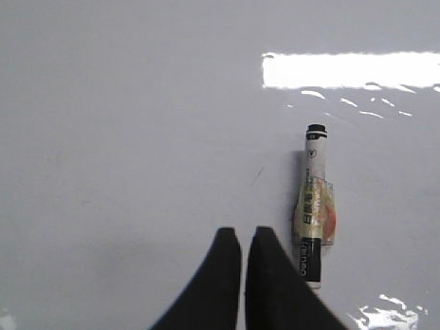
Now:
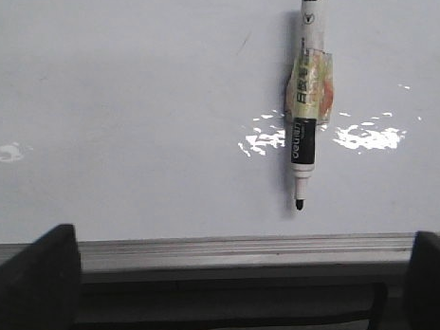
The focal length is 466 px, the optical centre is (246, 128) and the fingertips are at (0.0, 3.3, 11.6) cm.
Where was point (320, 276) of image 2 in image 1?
out of view
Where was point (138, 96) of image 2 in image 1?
[164, 218]
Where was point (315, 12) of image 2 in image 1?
[316, 148]
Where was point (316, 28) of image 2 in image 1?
[318, 161]
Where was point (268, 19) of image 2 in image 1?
[279, 157]
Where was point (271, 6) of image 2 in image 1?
[281, 146]
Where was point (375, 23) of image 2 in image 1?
[368, 162]
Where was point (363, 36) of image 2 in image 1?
[359, 172]
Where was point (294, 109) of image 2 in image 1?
[301, 230]
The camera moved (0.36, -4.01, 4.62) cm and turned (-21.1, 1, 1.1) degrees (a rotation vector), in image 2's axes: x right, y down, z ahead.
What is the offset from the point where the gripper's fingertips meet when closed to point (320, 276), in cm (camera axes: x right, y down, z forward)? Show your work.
Match in image 1: out of view, so can't triangulate
Depth by eye ≈ 31.1 cm
Right of the camera = (x − centre x) × depth / focal length = (320 − 246) × 31.1 / 466 = 4.9 cm
Down from the camera = (y − centre y) × depth / focal length = (276 − 128) × 31.1 / 466 = 9.9 cm
Offset = (right, down, depth) − fingertips = (4.9, 9.9, 31.1) − (0.0, 3.3, 11.6) = (4.9, 6.6, 19.5) cm
If I closed now, would that point be between the fingertips? no
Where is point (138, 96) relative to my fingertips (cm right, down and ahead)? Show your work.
Match in image 1: (164, 218)
Lens distortion: small
Without the rotation = (164, 218) rotated by (21.1, -1, -1.1) degrees = (156, 46)
Parallax in y = 46 − 96 = -50 px
Pixels from centre = 46 − 128 = -82 px
Depth = (focal length × move down − pixels from centre × move ahead) / parallax = (466 × (-4.01) − (-82) × 4.62) / (-50) = (-1868.66 − (-378.84)) / (-50) = -1489.82 / (-50) = 29.8 cm
Right of the camera = (x − centre x) × depth / focal length = (138 − 246) × 29.8 / 466 = -6.9 cm
Down from the camera = (y − centre y) × depth / focal length = (96 − 128) × 29.8 / 466 = -2.0 cm
Offset = (right, down, depth) − fingertips = (-6.9, -2.0, 29.8) − (0.0, 3.3, 11.6) = (-6.9, -5.3, 18.2) cm
If I closed now, would that point be between the fingertips? no
